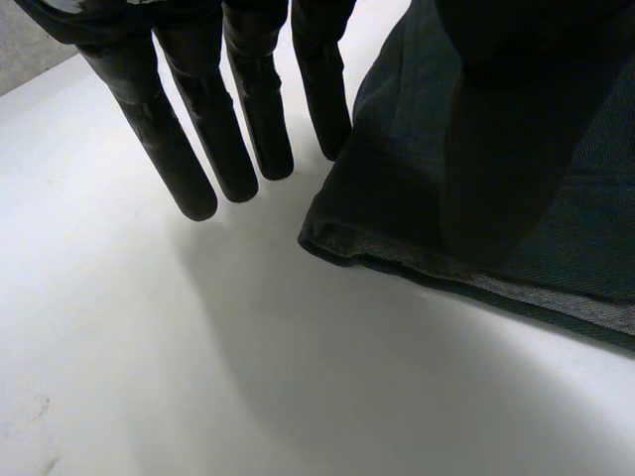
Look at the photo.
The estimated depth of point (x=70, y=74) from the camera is 19.6 inches.
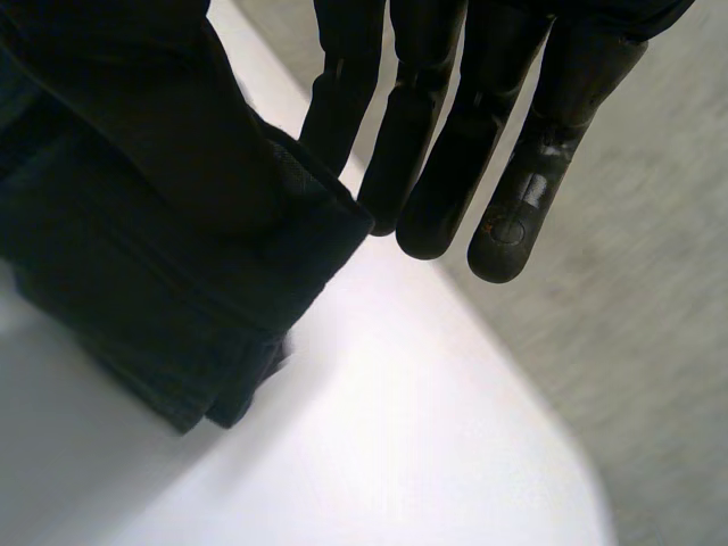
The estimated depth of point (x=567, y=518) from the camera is 17.5 inches.
